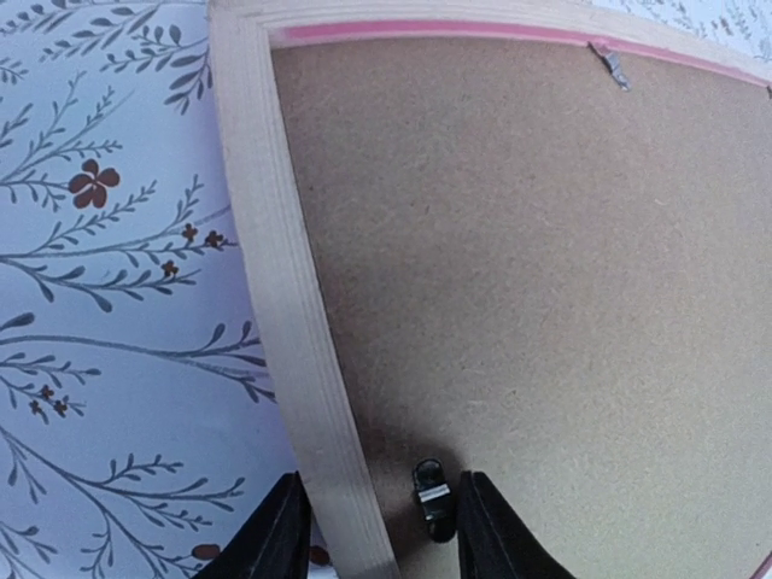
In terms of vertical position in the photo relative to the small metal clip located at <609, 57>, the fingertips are further down.
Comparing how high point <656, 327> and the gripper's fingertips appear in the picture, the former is higher.
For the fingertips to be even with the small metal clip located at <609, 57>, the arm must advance 4in.
